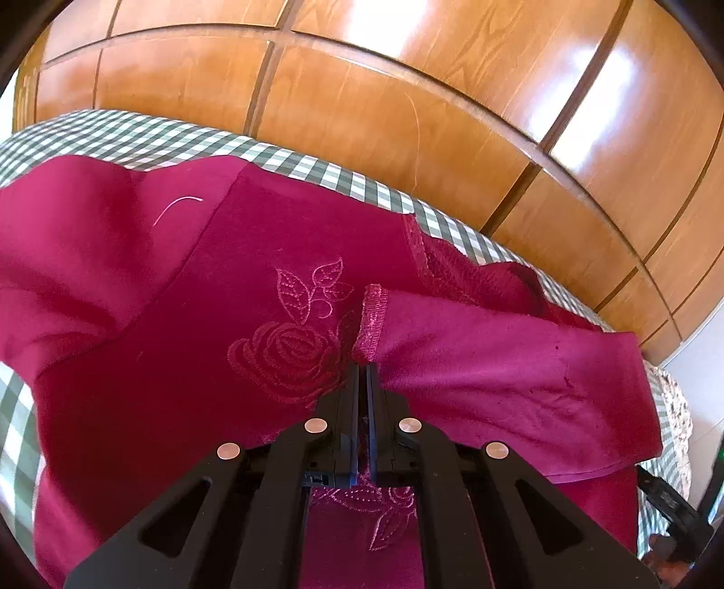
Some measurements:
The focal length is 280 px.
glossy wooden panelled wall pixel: (407, 90)
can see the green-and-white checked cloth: Y
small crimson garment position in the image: (190, 344)
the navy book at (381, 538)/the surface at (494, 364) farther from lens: Can't see any navy book
